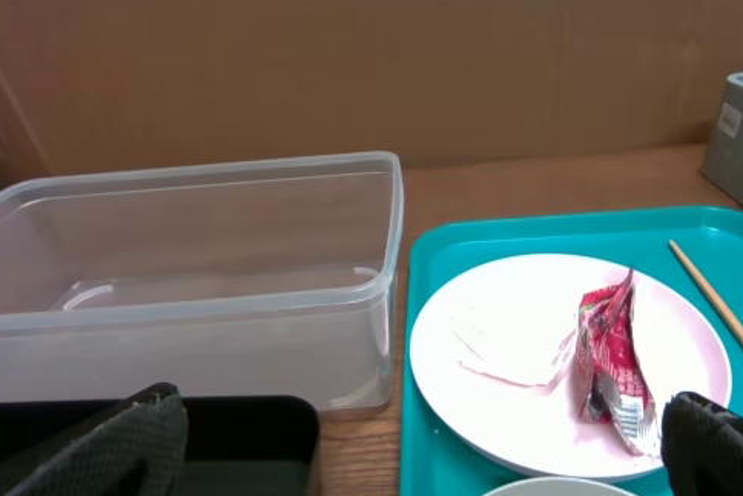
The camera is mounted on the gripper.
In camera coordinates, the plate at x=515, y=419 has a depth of 0.277 metres.
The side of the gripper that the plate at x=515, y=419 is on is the right.
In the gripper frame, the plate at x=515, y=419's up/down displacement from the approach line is 0.142 metres down.
